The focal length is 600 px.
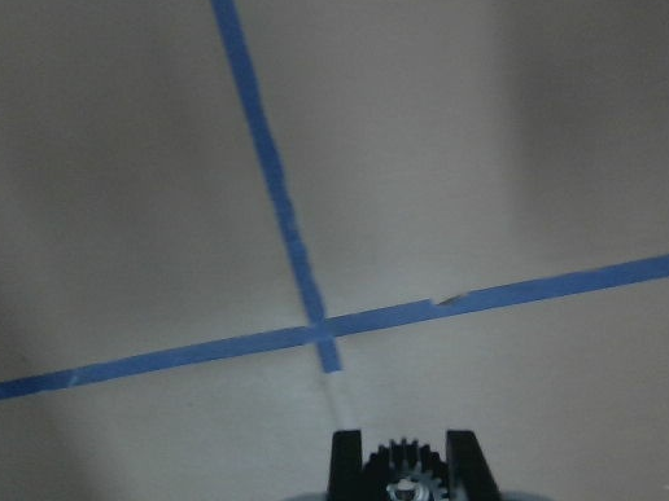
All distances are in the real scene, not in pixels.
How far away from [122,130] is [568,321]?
0.714 feet

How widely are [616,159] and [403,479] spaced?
165 millimetres

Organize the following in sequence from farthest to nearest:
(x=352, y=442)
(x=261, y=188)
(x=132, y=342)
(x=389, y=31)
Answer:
(x=132, y=342) > (x=261, y=188) > (x=389, y=31) > (x=352, y=442)

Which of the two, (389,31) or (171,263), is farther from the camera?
(171,263)

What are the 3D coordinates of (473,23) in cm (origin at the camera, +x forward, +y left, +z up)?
(23.6, -5.5, 9.0)

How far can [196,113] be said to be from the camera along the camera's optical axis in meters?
0.269

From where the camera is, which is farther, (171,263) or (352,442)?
(171,263)

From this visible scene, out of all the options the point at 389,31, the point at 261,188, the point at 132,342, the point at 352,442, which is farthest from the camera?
the point at 132,342

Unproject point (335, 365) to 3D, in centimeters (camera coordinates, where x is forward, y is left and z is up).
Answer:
(29.1, 0.0, -5.6)

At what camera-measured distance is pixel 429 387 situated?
0.933ft

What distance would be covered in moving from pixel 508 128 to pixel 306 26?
3.67 inches

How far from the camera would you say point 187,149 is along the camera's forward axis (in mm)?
274

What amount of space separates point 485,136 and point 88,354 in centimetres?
22.5

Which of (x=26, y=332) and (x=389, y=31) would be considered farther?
(x=26, y=332)

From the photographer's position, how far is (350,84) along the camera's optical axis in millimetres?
252

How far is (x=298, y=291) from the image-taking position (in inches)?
11.16

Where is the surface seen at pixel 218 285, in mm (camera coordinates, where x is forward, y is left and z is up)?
(291, 55, -17)

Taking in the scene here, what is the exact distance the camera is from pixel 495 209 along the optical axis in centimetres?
25.5

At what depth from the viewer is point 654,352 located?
259mm

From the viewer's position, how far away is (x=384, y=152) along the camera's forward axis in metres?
0.257

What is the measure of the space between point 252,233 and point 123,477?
16.3cm

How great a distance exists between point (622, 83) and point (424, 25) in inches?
3.20

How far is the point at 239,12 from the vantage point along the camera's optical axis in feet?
0.830
